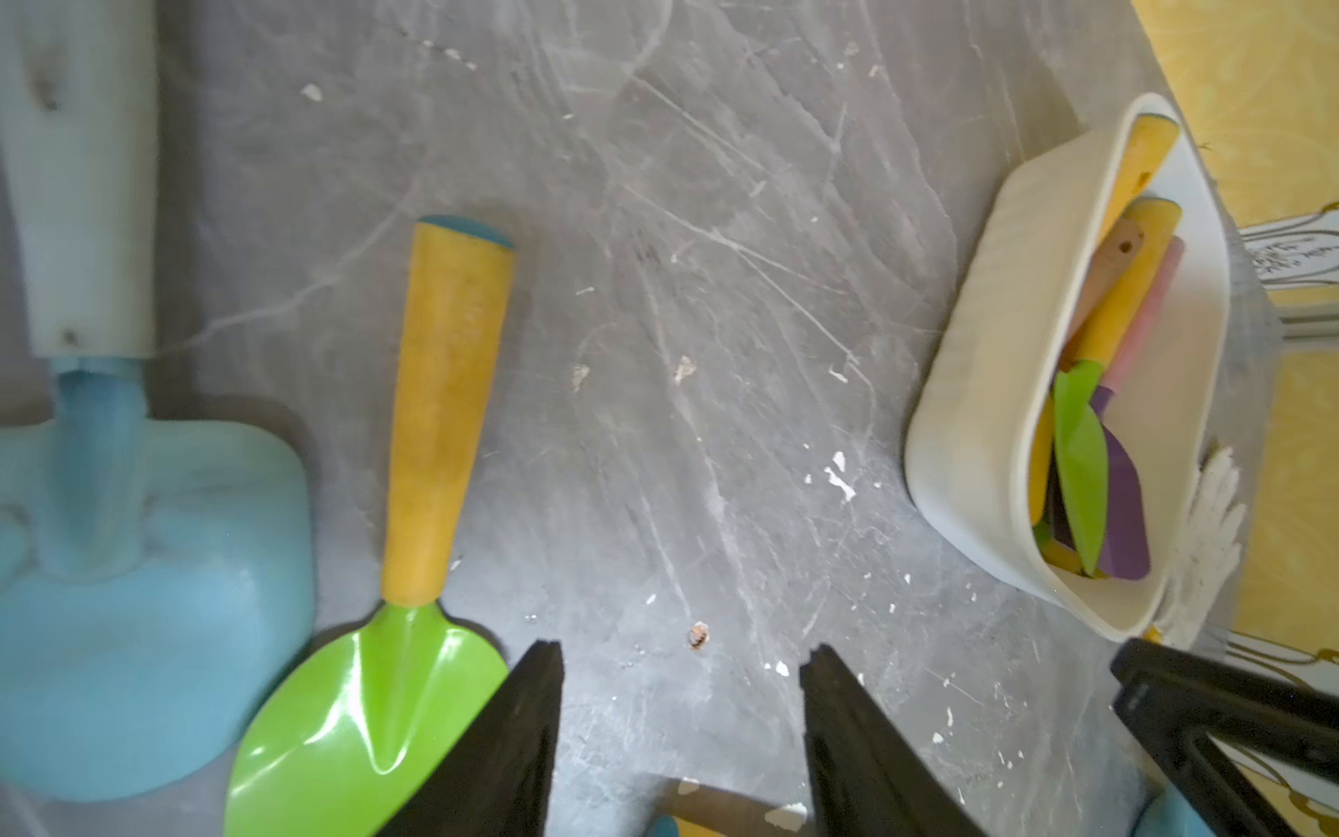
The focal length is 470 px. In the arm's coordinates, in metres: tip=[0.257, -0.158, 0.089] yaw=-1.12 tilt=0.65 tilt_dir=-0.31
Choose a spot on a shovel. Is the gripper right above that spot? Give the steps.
Shovel: at (365, 719)
Where the gripper would land: (564, 551)
Gap right in the picture ≈ -0.062 m
Gap up in the picture ≈ -0.039 m
Picture right, in the arm's axes = (cos(yaw), sin(yaw)) = (cos(-1.12), sin(-1.12)) = (0.436, -0.900)
Picture up, in the arm's axes = (-sin(yaw), cos(yaw)) = (0.900, 0.436)
Move = gap right · picture right + gap up · picture up = -0.062 · (0.436, -0.900) + (-0.039) · (0.900, 0.436) = (-0.062, 0.039) m
New position = tip + move = (0.257, -0.158) + (-0.062, 0.039) = (0.195, -0.119) m
Distance to move = √((-0.062)² + 0.039²) = 0.073 m
Lined up (within 0.02 m)? 0.073 ≥ 0.02, so no
